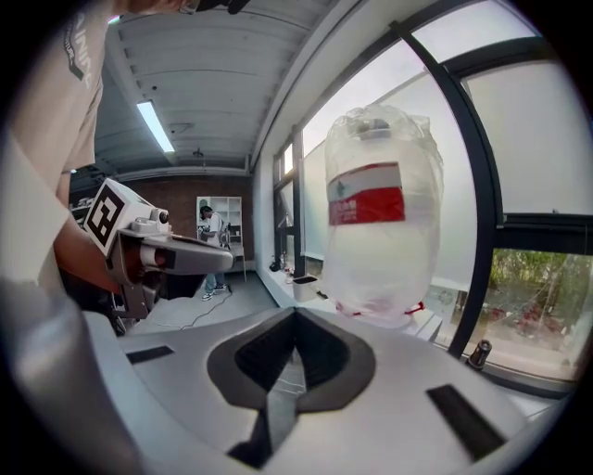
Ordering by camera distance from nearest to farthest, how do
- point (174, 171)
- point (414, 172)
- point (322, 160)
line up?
point (414, 172) → point (322, 160) → point (174, 171)

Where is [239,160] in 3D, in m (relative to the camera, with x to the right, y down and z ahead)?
(-1.515, -1.996, 3.188)

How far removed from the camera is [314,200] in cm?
158.4

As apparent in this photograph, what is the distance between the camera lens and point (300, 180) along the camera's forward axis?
1756 mm

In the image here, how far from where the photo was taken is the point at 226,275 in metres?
3.17

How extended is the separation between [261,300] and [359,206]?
7.366ft

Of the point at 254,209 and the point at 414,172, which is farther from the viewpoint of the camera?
the point at 254,209

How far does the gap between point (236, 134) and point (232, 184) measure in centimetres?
126.0

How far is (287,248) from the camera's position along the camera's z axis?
2.45 metres

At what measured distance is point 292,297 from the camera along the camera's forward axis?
1392 mm

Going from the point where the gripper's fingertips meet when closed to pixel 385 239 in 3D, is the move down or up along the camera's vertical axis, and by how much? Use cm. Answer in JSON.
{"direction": "up", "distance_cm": 5.1}

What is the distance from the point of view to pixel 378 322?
0.25m

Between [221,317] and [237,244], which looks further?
[237,244]

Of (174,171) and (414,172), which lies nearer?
(414,172)

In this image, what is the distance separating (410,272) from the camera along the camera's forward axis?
0.19m

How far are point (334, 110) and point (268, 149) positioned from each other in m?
1.60

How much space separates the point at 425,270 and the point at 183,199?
4.04 meters

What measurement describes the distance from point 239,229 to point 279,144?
204.0 cm

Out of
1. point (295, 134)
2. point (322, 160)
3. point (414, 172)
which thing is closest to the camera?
point (414, 172)

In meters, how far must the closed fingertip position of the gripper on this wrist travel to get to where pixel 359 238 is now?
0.17

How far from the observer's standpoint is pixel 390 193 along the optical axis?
19.1 centimetres

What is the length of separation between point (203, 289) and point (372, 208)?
3.03 m

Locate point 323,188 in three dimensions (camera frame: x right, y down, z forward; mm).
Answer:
(266, -520, 1408)

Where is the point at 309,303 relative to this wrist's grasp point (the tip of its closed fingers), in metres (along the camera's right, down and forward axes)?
(0.116, 0.566, 1.150)

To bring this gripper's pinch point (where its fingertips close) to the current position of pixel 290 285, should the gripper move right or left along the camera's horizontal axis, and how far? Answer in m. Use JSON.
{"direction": "left", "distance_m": 0.094}

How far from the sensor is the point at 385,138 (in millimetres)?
187

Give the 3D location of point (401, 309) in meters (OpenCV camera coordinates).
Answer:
(0.204, 0.140, 0.223)
